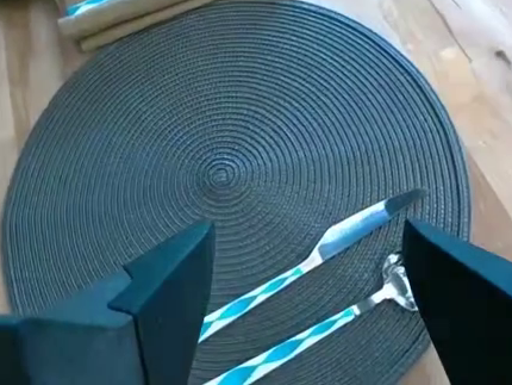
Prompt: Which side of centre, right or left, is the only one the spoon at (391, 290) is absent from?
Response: left

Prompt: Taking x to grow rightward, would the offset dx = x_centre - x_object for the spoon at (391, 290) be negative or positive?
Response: negative

